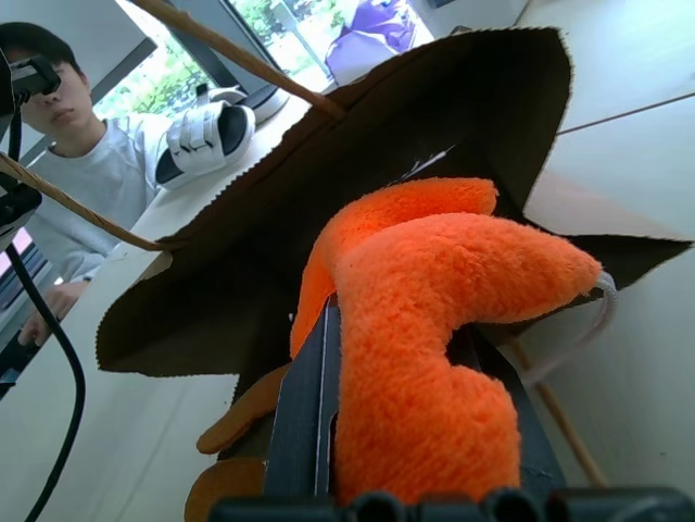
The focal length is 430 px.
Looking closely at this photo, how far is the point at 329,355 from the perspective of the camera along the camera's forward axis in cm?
7.2

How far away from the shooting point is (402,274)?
0.065m

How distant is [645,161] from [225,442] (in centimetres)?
24.1

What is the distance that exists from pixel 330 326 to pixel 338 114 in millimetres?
75

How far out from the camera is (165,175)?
2.359ft

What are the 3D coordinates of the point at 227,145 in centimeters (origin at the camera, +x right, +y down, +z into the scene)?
(-17.0, -17.3, 63.8)

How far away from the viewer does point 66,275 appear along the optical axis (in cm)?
92.3

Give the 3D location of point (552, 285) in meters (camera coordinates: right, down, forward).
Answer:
(0.033, 0.004, 0.066)

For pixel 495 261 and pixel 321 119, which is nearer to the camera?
pixel 495 261

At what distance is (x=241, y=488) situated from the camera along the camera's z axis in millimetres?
146

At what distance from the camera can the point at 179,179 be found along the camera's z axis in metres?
0.702

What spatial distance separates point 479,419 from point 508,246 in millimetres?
27

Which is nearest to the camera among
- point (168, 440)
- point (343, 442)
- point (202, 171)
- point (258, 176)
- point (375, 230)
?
point (343, 442)

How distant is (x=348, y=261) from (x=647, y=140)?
228 millimetres

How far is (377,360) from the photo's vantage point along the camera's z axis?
5.9 centimetres

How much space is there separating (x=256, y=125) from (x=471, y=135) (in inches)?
22.70

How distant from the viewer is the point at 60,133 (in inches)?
35.56

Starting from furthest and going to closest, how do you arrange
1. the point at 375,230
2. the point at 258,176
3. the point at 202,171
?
1. the point at 202,171
2. the point at 258,176
3. the point at 375,230

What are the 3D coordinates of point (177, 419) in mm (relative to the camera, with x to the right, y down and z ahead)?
(-121, 116, 314)

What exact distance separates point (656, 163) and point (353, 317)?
22.1 centimetres

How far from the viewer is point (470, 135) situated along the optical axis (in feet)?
0.548

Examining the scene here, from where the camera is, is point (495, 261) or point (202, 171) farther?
point (202, 171)

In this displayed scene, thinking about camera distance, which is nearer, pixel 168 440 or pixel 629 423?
pixel 629 423
